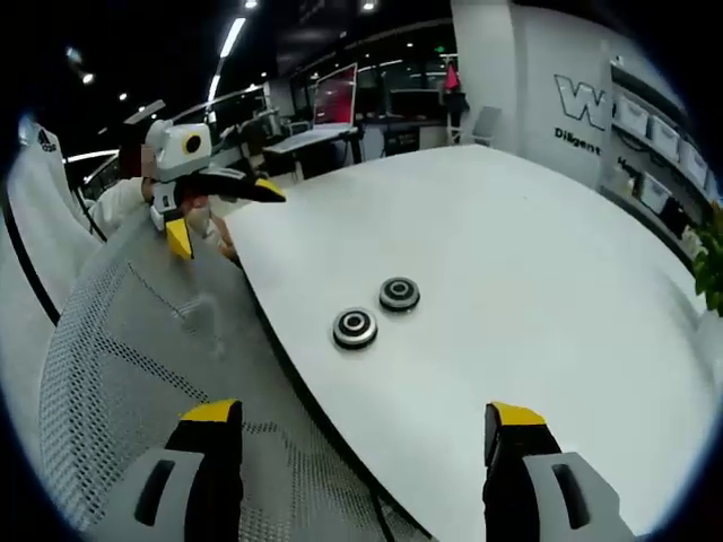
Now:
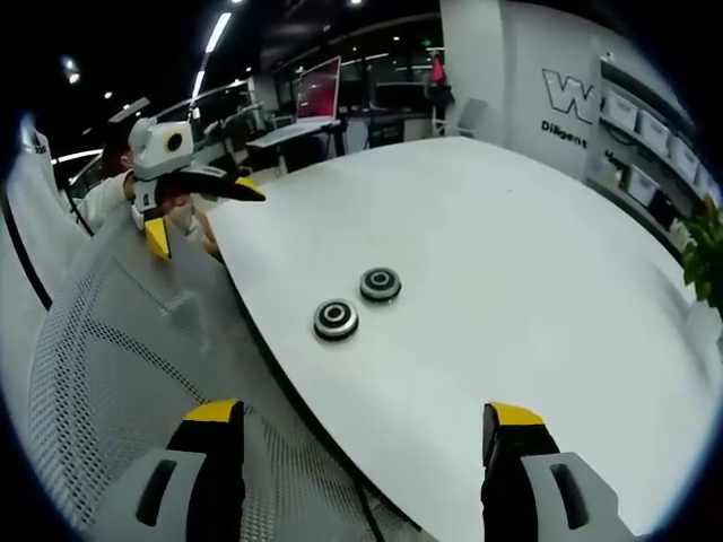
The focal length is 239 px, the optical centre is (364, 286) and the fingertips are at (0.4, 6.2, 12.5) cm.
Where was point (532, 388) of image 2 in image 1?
[543, 395]
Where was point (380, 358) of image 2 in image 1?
[398, 368]
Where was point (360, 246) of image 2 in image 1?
[378, 253]
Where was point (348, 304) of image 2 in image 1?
[367, 313]
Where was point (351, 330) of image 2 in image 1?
[370, 339]
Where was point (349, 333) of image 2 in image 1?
[368, 342]
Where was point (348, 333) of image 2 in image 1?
[367, 342]
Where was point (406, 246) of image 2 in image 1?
[423, 255]
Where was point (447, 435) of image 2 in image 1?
[459, 442]
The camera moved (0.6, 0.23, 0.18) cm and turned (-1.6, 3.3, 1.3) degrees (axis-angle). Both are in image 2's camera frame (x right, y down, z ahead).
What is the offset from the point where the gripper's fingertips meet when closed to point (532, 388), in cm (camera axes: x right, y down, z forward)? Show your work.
Same point in image 1: (543, 395)
Lens distortion: too large to triangulate
Depth ~ 16.7 cm
Right of the camera ~ 15.7 cm
Down from the camera ~ 9.5 cm
From the fingertips = (right, down, depth) - fingertips = (15.7, 9.5, 16.7) - (0.4, 6.2, 12.5) = (15.3, 3.3, 4.2) cm
Between the fingers? no
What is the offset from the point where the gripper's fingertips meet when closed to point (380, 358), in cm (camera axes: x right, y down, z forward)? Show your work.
Same point in image 1: (398, 368)
Lens distortion: small
Corrected for the turn = (398, 368) rotated by (1.6, -3.3, -1.3) degrees = (386, 359)
Disparity in x = 386 - 380 = 6 px, too small to triangulate
Depth ~ 20.9 cm
Right of the camera ~ 1.4 cm
Down from the camera ~ 6.5 cm
From the fingertips = (right, down, depth) - fingertips = (1.4, 6.5, 20.9) - (0.4, 6.2, 12.5) = (1.0, 0.3, 8.4) cm
Between the fingers? no
